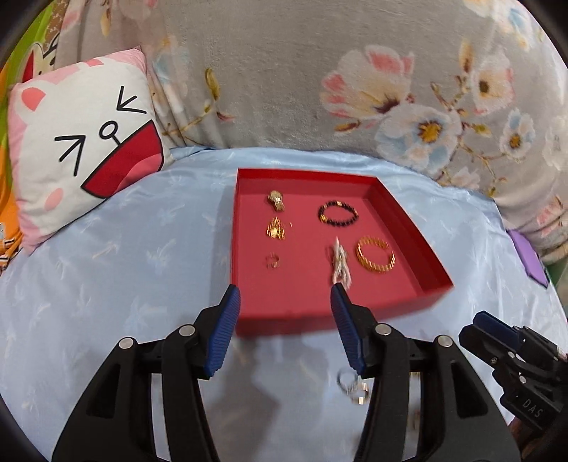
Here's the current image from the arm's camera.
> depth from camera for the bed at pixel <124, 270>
Approximately 20.8 cm.
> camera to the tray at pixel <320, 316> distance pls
Approximately 16.3 cm.
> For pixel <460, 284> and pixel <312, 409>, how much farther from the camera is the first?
Approximately 11.4 cm.
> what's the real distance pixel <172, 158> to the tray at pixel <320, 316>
Approximately 42.5 cm.
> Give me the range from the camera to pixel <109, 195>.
Approximately 29.0 cm.
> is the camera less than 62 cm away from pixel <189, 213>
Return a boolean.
True
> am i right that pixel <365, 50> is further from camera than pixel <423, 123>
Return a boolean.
False
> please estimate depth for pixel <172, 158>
Approximately 40.7 cm.
